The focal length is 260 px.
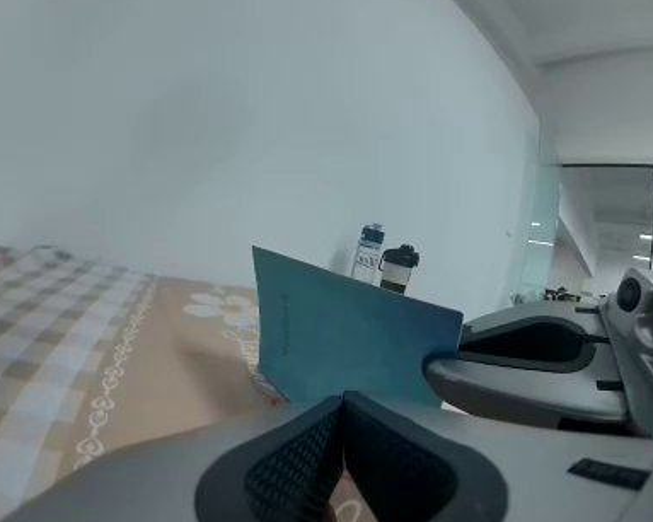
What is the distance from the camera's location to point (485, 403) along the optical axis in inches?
3.98

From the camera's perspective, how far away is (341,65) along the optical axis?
28.41 inches

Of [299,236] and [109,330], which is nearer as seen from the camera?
[109,330]

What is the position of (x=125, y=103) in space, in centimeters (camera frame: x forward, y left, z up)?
(48.1, 49.5, 38.0)

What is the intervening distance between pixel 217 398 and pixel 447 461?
240 mm

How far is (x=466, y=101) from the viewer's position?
105.0 cm

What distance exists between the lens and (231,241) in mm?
664

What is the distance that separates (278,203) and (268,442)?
2.266ft

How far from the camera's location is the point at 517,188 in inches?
56.48

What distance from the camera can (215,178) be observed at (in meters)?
0.620

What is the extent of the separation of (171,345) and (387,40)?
1.156 meters

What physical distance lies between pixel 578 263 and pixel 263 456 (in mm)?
4771

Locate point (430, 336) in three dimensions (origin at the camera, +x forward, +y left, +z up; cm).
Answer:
(13.2, -5.7, -4.2)

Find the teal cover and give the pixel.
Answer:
(345, 338)

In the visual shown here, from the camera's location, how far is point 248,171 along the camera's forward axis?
0.655 metres

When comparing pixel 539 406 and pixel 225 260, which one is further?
pixel 225 260

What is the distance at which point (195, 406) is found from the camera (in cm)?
20.6

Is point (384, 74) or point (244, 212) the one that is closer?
point (244, 212)
